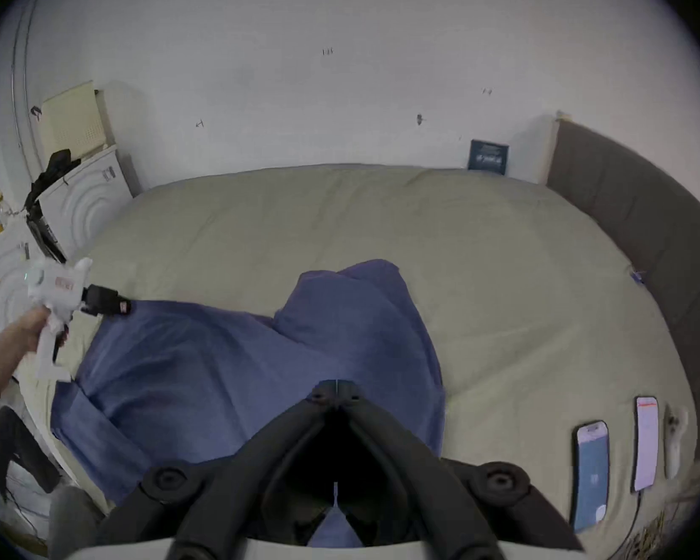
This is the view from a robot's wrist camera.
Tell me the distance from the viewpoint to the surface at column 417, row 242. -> Maybe 44.9 cm.
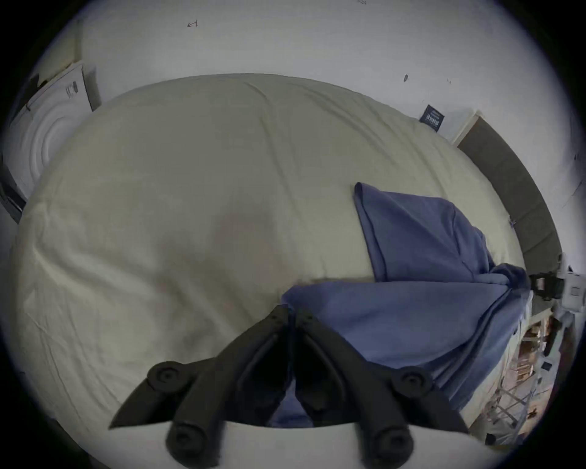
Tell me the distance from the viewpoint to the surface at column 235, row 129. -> Maybe 22.0 cm.
